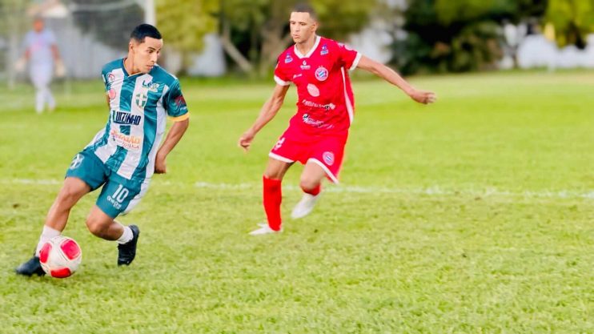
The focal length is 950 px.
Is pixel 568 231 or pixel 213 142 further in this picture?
pixel 213 142

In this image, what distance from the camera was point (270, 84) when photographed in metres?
41.1

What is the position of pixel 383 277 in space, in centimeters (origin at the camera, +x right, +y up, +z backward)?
(51, -64, -553)

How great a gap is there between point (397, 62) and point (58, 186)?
4731cm

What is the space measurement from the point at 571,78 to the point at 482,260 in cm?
3715

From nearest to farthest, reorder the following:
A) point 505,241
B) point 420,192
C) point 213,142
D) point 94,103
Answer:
point 505,241, point 420,192, point 213,142, point 94,103

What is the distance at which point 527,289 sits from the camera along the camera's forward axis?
521 cm

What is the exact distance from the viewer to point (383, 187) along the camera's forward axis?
921 centimetres

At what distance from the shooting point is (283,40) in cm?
4875

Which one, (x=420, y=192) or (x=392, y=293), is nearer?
(x=392, y=293)

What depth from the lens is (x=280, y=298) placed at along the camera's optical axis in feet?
16.6

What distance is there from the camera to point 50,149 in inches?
492

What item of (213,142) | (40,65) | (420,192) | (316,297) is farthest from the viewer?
(40,65)

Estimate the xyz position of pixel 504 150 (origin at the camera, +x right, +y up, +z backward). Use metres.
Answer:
(2.66, 0.21, -12.17)

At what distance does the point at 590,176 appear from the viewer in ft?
32.0

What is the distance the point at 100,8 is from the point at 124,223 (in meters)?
18.9

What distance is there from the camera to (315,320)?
183 inches

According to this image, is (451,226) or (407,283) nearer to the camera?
(407,283)

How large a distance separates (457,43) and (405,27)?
11.1 ft

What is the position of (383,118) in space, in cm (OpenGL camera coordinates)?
(165, 94, -1825)

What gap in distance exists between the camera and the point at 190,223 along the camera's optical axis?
7.37 metres

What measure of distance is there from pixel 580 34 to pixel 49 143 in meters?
50.2

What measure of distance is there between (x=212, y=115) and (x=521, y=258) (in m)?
14.0
